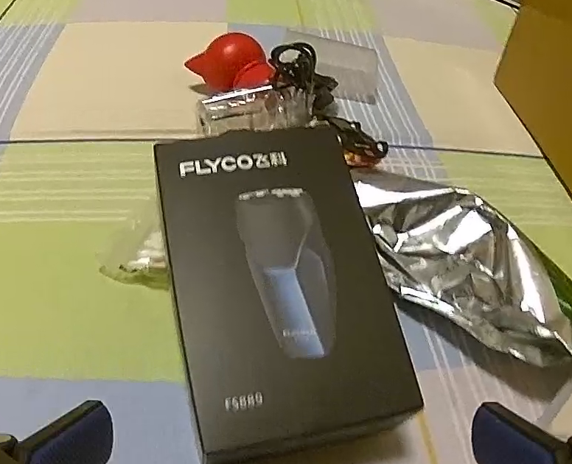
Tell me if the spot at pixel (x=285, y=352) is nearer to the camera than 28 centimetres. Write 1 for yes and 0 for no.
1

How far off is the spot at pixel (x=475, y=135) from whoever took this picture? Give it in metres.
0.401

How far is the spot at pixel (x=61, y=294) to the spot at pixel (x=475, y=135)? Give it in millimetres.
313

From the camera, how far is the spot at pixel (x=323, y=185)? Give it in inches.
8.7

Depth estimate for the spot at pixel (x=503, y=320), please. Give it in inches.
9.4

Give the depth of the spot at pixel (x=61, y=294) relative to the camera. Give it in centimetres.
24.9

